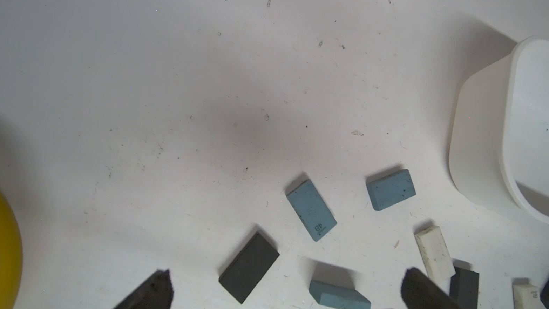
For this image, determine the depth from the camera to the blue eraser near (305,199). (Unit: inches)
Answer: ~8.0 inches
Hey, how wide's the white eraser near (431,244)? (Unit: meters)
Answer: ~0.027 meters
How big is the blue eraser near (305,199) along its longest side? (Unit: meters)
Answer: ~0.045 meters
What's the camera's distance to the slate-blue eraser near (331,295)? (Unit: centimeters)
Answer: ~18.5 centimeters
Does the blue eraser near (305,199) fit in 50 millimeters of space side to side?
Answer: Yes
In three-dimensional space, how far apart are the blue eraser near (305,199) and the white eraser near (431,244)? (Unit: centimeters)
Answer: ~13.3 centimeters
